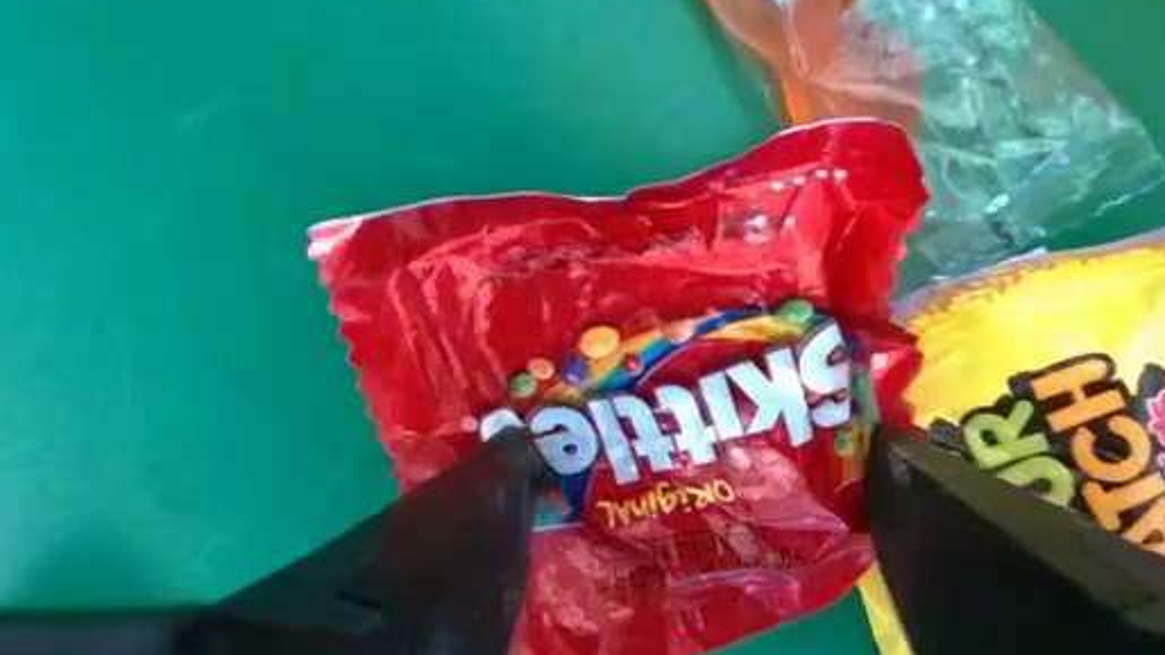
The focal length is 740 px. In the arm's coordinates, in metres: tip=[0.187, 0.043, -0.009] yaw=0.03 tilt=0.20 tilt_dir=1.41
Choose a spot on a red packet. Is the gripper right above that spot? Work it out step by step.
Red packet: at (658, 422)
Spot straight below the gripper: (705, 463)
Offset right in the image ≈ -0.008 m
Offset up in the image ≈ 0.010 m
Image right, in the arm's axes = (cos(yaw), sin(yaw)) = (cos(0.03), sin(0.03)) = (1.000, 0.030)
Image up, in the arm's axes = (-sin(yaw), cos(yaw)) = (-0.030, 1.000)
Move = offset right · image right + offset up · image up = -0.008 · (1.000, 0.030) + 0.010 · (-0.030, 1.000) = (-0.008, 0.010) m
Target = tip + move = (0.187, 0.043) + (-0.008, 0.010) = (0.179, 0.053) m
Distance to move = √((-0.008)² + 0.010²) = 0.013 m
Lined up (within 0.02 m)? 0.013 < 0.02, so yes
